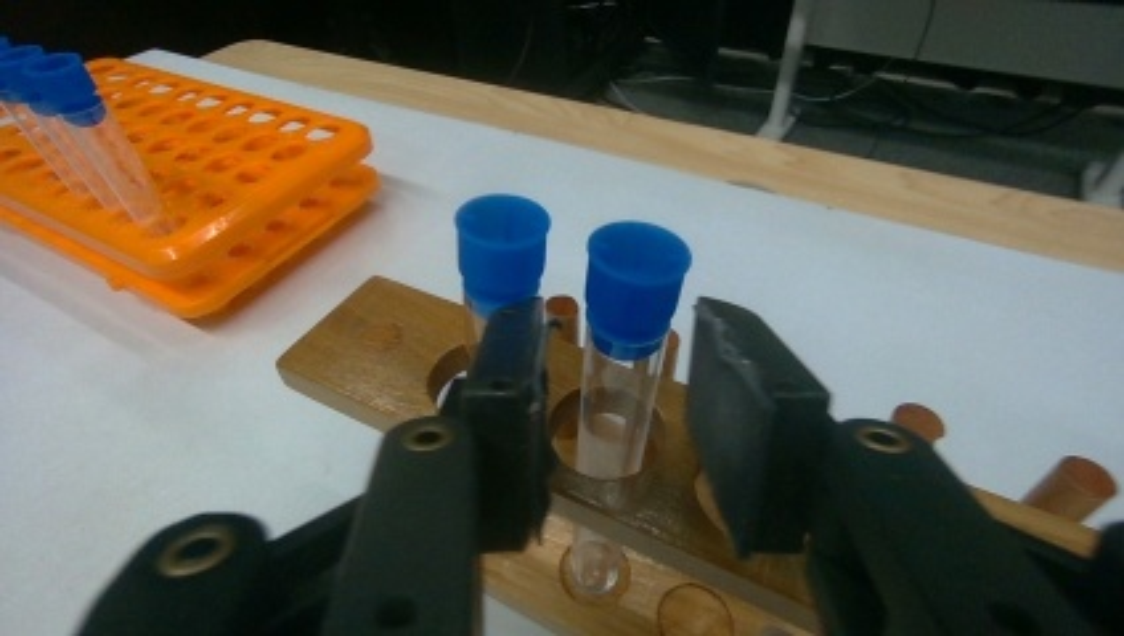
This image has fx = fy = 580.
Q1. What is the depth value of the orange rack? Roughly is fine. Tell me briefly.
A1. 11 in.

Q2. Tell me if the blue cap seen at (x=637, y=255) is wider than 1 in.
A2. no

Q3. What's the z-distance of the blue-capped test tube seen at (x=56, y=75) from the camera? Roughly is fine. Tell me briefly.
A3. Approximately 7 in.

